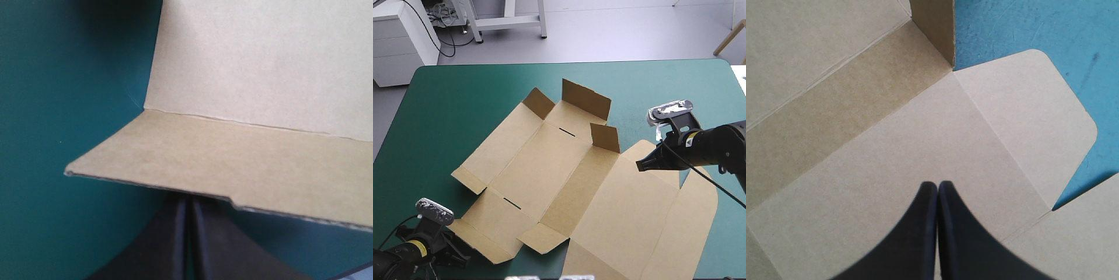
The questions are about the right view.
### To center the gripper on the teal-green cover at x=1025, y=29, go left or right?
right

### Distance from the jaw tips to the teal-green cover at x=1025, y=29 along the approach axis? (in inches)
roughly 10.2 inches

